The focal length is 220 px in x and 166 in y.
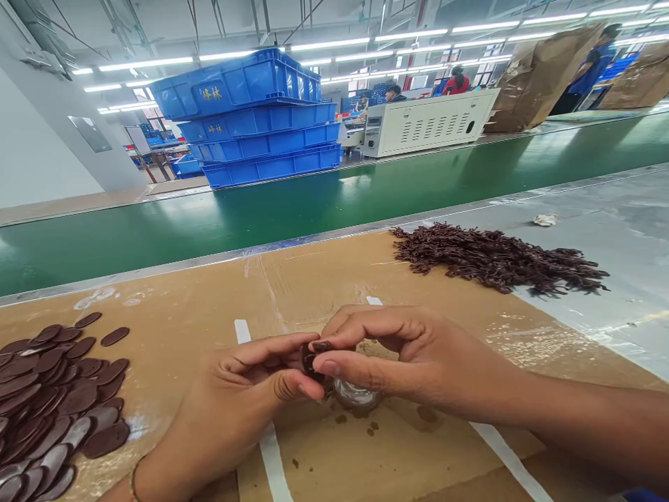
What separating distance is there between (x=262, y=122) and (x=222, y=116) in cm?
13.3

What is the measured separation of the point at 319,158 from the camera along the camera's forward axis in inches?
38.13

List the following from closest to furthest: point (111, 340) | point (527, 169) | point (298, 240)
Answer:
point (111, 340)
point (298, 240)
point (527, 169)

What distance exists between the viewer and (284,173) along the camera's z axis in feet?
3.06

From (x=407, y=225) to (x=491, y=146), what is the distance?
1.29 meters

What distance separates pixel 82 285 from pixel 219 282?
0.977 feet

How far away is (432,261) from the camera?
388 millimetres

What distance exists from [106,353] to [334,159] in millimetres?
1105

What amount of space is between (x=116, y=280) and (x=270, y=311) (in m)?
0.32

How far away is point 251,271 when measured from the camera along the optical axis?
355 millimetres

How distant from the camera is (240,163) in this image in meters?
0.80

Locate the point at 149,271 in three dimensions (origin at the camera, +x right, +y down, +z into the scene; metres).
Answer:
(-0.354, 0.053, 0.347)

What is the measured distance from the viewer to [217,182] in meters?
0.80

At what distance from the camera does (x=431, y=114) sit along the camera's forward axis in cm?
110.8

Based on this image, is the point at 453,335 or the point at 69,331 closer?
the point at 453,335

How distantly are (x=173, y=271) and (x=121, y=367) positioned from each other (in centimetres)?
21.1

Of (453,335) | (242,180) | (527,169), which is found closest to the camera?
(453,335)

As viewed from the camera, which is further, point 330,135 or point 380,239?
point 330,135

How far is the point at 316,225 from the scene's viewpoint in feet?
4.62

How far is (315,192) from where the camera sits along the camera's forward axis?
1.18m

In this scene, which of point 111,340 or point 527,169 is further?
point 527,169

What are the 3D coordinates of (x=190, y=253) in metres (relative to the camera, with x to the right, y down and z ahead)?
(-0.934, 0.022, 1.252)

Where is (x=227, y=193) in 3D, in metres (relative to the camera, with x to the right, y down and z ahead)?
(-0.539, -0.389, 1.014)
